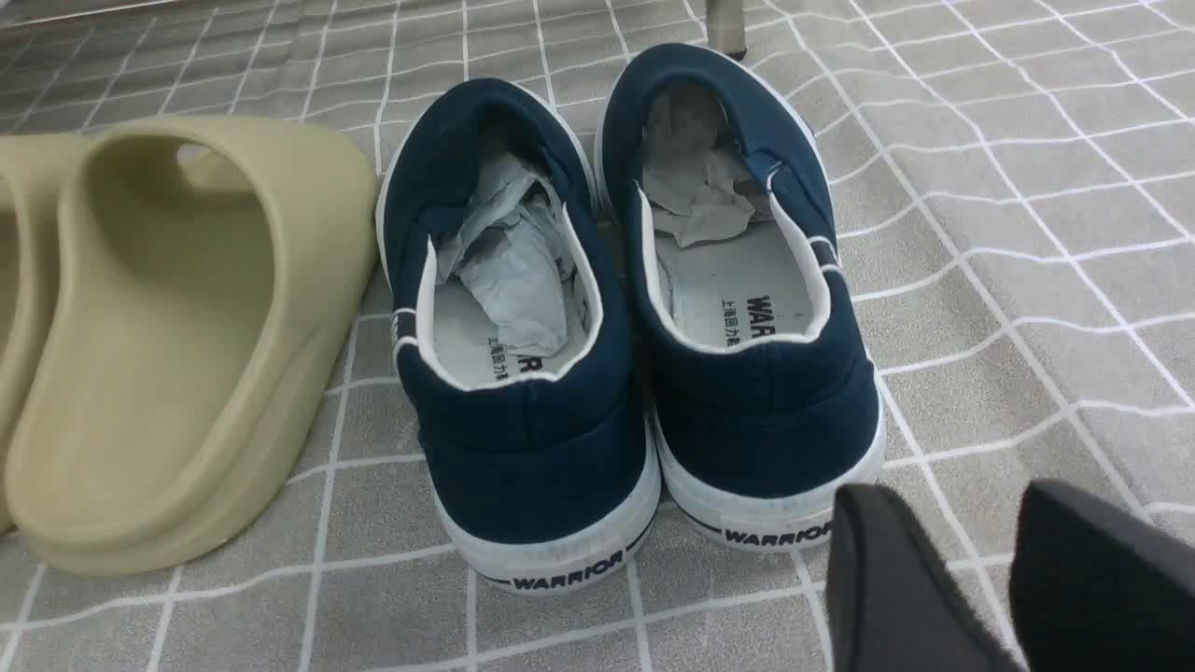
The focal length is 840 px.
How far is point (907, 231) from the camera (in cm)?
35.2
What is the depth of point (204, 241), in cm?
37.9
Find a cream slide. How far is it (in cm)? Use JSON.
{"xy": [217, 241], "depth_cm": 38.1}
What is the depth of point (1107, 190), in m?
0.360
